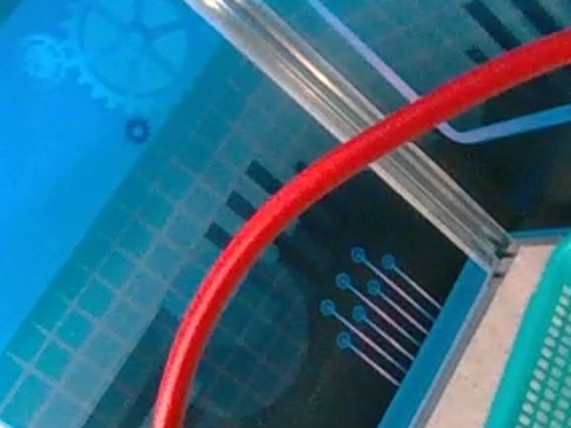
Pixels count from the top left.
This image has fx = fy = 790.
- Is point 77,220 more in the foreground than point 451,131? (Y/N)
- Y.
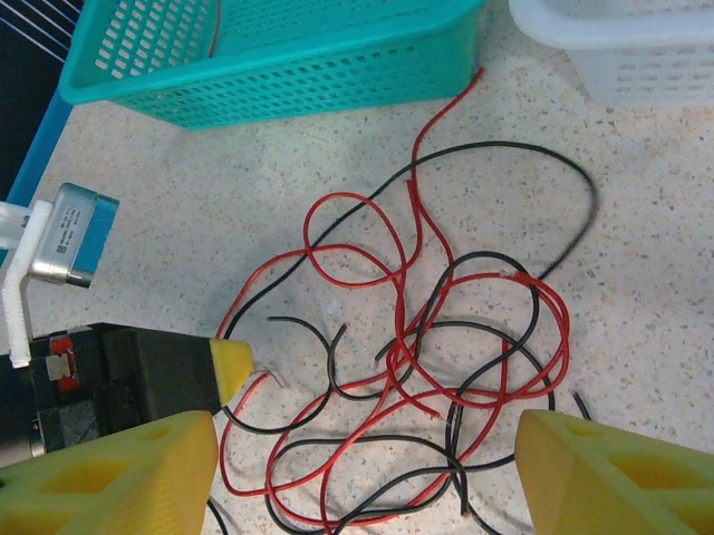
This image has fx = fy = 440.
- Is point 637,293 more in the foreground than point 408,80? (Y/N)
- Y.
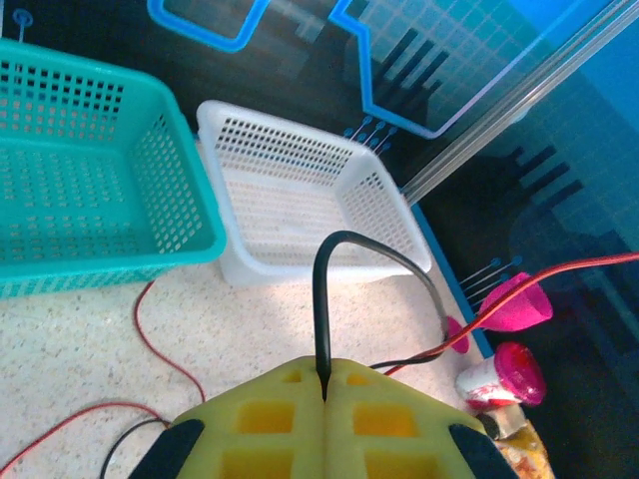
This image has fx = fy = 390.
- Is point 24,363 more in the foreground than point 127,59? (Y/N)
- Y.
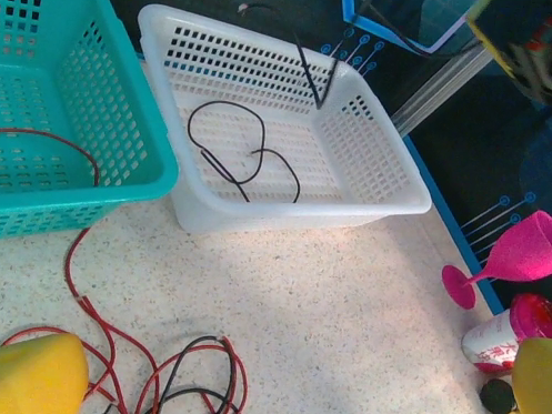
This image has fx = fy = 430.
- Is point 80,141 more in the foreground than point 379,316? (Y/N)
- Y.
